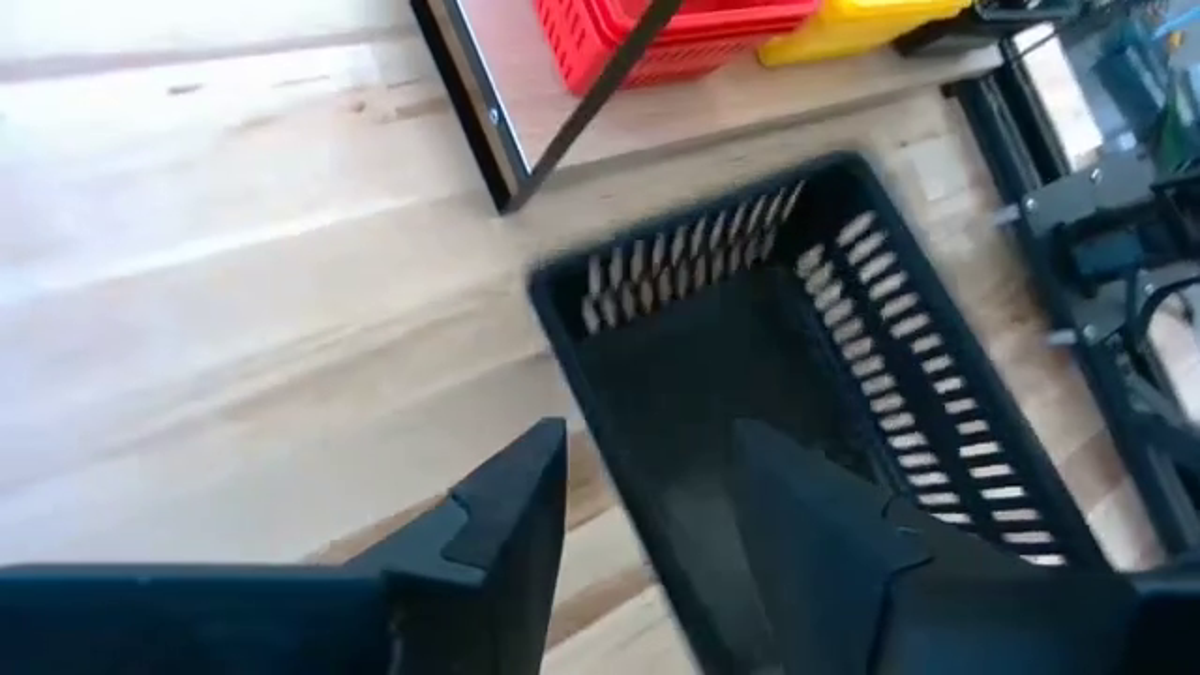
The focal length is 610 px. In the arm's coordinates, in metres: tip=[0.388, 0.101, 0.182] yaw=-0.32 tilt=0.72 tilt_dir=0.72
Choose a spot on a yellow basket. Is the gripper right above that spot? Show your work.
Yellow basket: at (869, 29)
Going straight down, the gripper lands at: (457, 481)
Offset right in the image ≈ 0.207 m
Offset up in the image ≈ 0.259 m
Image right, in the arm's axes = (cos(yaw), sin(yaw)) = (cos(-0.32), sin(-0.32)) = (0.949, -0.315)
Image up, in the arm's axes = (-sin(yaw), cos(yaw)) = (0.315, 0.949)
Move = offset right × image right + offset up × image up = 0.207 × (0.949, -0.315) + 0.259 × (0.315, 0.949) = (0.278, 0.181) m
New position = tip + move = (0.388, 0.101) + (0.278, 0.181) = (0.666, 0.282) m
Length of the move = √(0.278² + 0.181²) = 0.332 m
Lined up (within 0.02 m)? 0.332 ≥ 0.02, so no
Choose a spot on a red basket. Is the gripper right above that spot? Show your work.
Red basket: at (698, 55)
Going straight down, the gripper lands at: (457, 481)
Offset right in the image ≈ 0.090 m
Offset up in the image ≈ 0.205 m
Image right, in the arm's axes = (cos(yaw), sin(yaw)) = (cos(-0.32), sin(-0.32)) = (0.949, -0.315)
Image up, in the arm's axes = (-sin(yaw), cos(yaw)) = (0.315, 0.949)
Move = offset right × image right + offset up × image up = 0.090 × (0.949, -0.315) + 0.205 × (0.315, 0.949) = (0.150, 0.166) m
New position = tip + move = (0.388, 0.101) + (0.150, 0.166) = (0.538, 0.267) m
Length of the move = √(0.150² + 0.166²) = 0.224 m
Lined up (within 0.02 m)? 0.224 ≥ 0.02, so no
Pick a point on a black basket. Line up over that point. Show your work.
Black basket: at (760, 310)
Going straight down, the gripper lands at: (457, 481)
Offset right in the image ≈ 0.175 m
Offset up in the image ≈ 0.104 m
Image right, in the arm's axes = (cos(yaw), sin(yaw)) = (cos(-0.32), sin(-0.32)) = (0.949, -0.315)
Image up, in the arm's axes = (-sin(yaw), cos(yaw)) = (0.315, 0.949)
Move = offset right × image right + offset up × image up = 0.175 × (0.949, -0.315) + 0.104 × (0.315, 0.949) = (0.199, 0.044) m
New position = tip + move = (0.388, 0.101) + (0.199, 0.044) = (0.587, 0.145) m
Length of the move = √(0.199² + 0.044²) = 0.204 m
Lined up already (within 0.02 m)? 0.204 ≥ 0.02, so no
